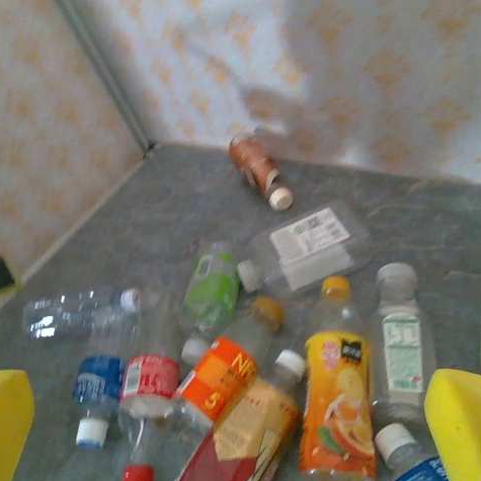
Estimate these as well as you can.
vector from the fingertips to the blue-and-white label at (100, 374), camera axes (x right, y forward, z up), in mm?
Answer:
(-145, 354, -117)
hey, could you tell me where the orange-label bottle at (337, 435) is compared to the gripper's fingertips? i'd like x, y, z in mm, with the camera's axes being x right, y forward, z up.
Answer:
(91, 234, -128)
